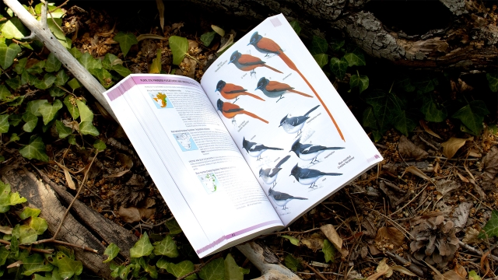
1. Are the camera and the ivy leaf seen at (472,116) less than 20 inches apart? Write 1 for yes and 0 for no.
0
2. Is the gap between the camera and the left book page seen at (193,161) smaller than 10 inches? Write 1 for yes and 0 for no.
0
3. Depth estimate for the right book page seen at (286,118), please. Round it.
28 inches.
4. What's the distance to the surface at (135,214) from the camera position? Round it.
28 inches.
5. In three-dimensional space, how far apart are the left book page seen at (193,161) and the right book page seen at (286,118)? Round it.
5 inches.
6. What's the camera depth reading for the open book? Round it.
28 inches.
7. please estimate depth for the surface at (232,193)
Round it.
26 inches.
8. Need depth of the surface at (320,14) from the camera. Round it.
28 inches.
